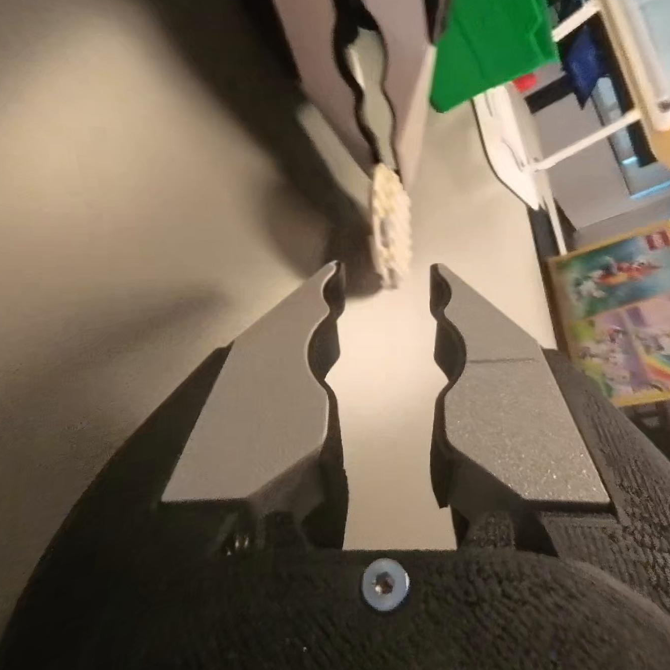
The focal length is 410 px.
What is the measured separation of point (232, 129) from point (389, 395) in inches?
5.40

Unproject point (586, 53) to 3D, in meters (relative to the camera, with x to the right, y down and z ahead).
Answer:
(0.893, -1.001, 1.258)

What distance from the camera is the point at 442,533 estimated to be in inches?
8.05

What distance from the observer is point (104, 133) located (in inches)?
5.19

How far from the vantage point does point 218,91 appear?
0.550ft

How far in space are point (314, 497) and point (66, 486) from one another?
0.218 ft

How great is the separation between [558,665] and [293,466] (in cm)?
4.4

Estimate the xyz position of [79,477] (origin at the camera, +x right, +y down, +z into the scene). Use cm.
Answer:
(-6.0, 3.3, 10.9)

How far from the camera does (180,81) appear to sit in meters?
0.156

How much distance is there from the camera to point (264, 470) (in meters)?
0.072

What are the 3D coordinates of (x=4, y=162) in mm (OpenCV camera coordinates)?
(-83, -44, 112)

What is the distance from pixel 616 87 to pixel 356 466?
1.944 metres

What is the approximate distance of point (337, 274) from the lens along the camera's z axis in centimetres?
12.5

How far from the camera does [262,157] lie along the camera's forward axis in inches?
6.94

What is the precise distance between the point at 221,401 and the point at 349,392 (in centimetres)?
10.0

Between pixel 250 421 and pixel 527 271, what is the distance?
0.423m

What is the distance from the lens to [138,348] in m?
0.125

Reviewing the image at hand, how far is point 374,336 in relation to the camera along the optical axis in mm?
202
